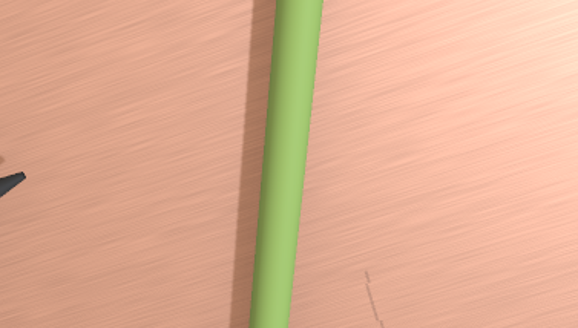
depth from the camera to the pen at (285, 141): 212 mm
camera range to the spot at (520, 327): 251 mm
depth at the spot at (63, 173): 220 mm
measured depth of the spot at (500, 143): 229 mm
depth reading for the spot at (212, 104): 217 mm
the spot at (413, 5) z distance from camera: 214 mm
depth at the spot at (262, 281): 227 mm
